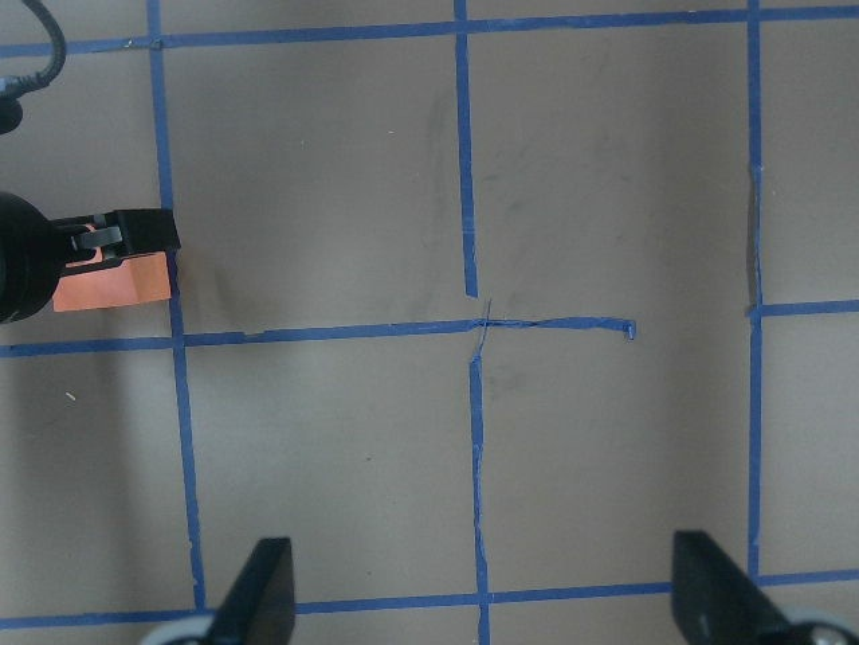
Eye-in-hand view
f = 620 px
From where the picture was taken, the orange block is about 17.8 inches away.
The sideways correction needed to align the end effector with the orange block is 8.9 inches to the left.
In the gripper's frame, the orange block sits relative to its pointing line, up or down, at 2.3 inches up.
